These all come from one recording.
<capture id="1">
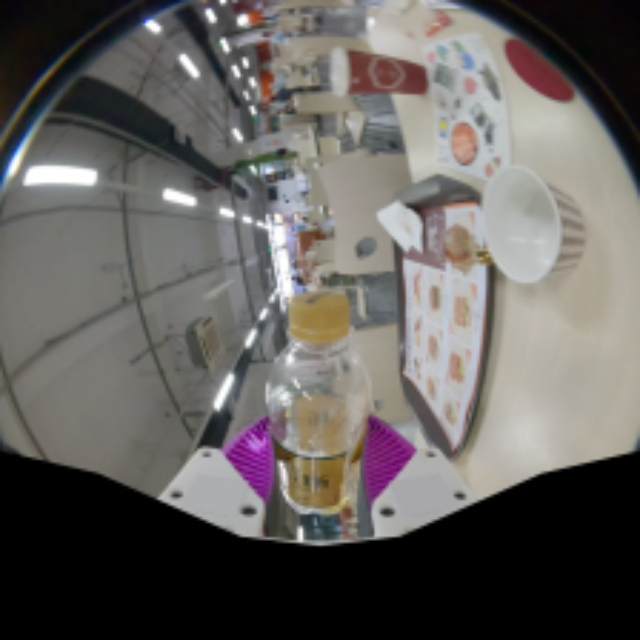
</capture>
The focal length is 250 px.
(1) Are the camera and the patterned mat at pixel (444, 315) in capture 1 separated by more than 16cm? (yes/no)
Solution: yes
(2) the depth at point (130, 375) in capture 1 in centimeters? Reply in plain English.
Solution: Estimated at 264.3cm.
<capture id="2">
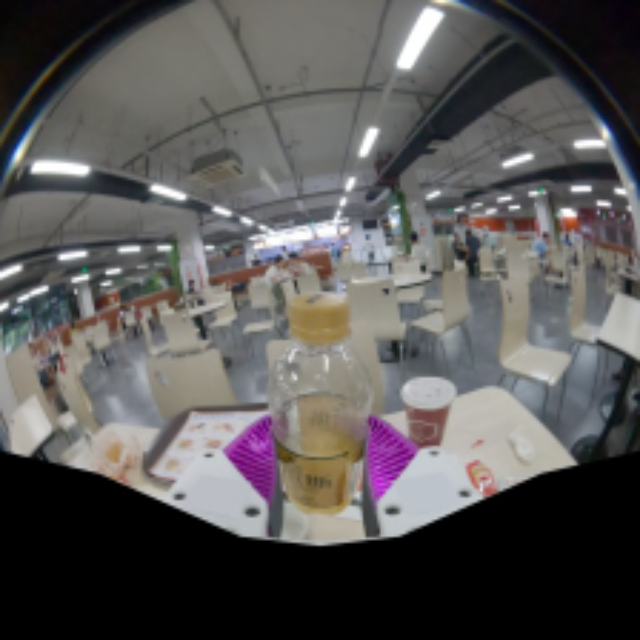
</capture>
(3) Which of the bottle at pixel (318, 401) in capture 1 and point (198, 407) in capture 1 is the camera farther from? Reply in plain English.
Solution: The farther one is point (198, 407) in capture 1.
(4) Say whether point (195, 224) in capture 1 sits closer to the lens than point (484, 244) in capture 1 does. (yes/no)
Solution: no
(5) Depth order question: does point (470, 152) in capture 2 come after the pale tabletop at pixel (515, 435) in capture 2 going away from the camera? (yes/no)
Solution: yes
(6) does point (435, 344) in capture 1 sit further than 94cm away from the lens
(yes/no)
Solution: no
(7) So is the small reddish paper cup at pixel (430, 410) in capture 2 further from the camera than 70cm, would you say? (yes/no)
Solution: no
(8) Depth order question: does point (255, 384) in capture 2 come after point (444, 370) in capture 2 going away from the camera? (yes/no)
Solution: yes
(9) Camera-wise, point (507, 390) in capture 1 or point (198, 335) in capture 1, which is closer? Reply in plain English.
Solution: It's point (507, 390) in capture 1.
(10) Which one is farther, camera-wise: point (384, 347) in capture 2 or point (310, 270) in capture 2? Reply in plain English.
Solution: Point (310, 270) in capture 2 sits farther back.
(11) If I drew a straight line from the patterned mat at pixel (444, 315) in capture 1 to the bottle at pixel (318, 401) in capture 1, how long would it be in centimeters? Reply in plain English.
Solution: Somewhere around 31.0cm.
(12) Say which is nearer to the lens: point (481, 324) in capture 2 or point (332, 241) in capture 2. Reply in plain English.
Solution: Closer: point (481, 324) in capture 2
